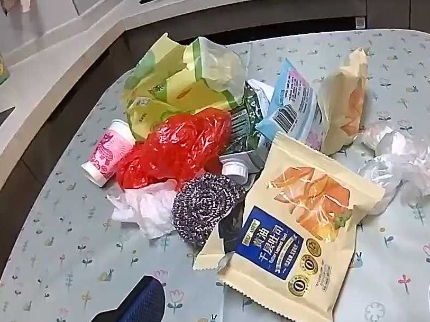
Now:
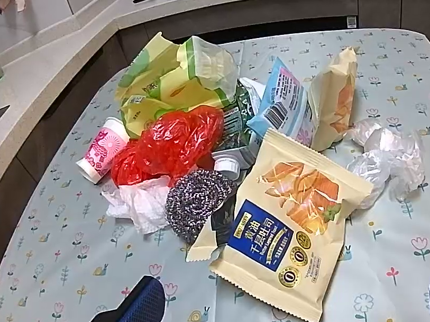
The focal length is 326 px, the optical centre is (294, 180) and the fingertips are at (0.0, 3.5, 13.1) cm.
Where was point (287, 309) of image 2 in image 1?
[297, 318]
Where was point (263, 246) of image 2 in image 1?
[272, 254]
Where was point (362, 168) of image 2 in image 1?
[373, 172]
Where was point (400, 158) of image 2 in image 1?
[412, 162]
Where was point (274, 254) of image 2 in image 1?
[283, 262]
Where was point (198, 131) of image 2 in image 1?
[205, 134]
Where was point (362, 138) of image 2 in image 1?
[373, 142]
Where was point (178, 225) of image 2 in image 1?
[185, 231]
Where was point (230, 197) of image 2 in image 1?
[239, 203]
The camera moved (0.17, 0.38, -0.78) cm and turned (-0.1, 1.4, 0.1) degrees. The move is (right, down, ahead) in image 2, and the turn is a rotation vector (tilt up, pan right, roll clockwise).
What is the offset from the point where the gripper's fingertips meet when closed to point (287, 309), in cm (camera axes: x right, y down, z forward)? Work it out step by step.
Same point in image 1: (297, 318)
Lens distortion: too large to triangulate
Depth by eye ≈ 22.5 cm
Right of the camera ≈ -0.5 cm
Down from the camera ≈ 9.5 cm
Offset = (right, down, depth) − fingertips = (-0.5, 9.5, 22.5) − (0.0, 3.5, 13.1) = (-0.5, 6.0, 9.4) cm
Would the fingertips close on that exact spot? no
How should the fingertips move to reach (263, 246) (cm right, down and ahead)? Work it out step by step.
Same point in image 1: (272, 254)
Lens distortion: small
Corrected for the turn = (272, 254) rotated by (0.1, -1.4, -0.1) degrees = (264, 254)
Disparity in y = 254 − 246 = 8 px, too small to triangulate
Depth by eye ≈ 23.8 cm
Right of the camera ≈ -2.3 cm
Down from the camera ≈ 5.0 cm
Offset = (right, down, depth) − fingertips = (-2.3, 5.0, 23.8) − (0.0, 3.5, 13.1) = (-2.3, 1.5, 10.7) cm
Would the fingertips close on that exact spot? no
